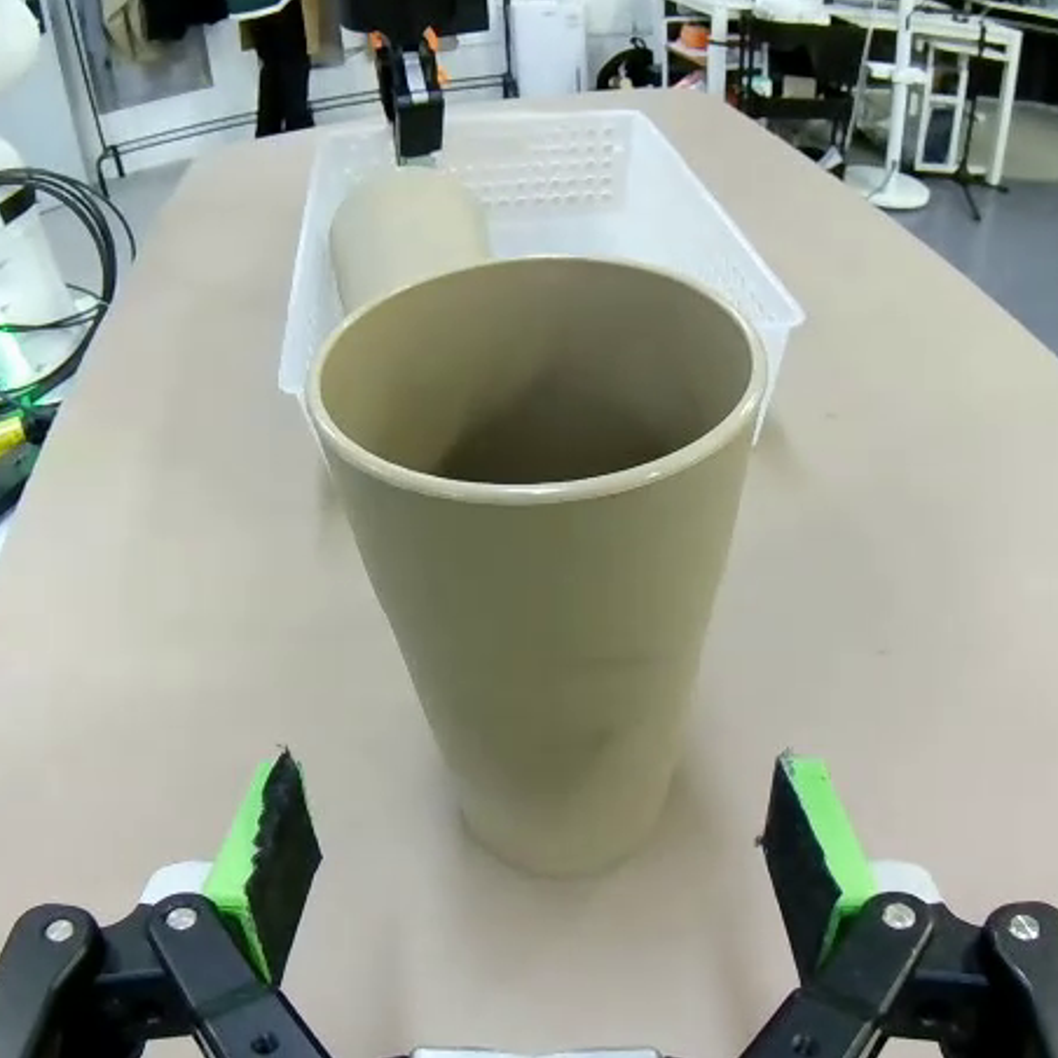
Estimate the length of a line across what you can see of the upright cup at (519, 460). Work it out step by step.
True span ≈ 13.0 cm
Edge pixels: (451, 772), (564, 258)
Apparent span = √((564 - 451)² + (772 - 258)²) = 526 px
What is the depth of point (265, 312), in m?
0.519
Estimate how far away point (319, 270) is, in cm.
39.9
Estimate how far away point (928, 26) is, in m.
2.490
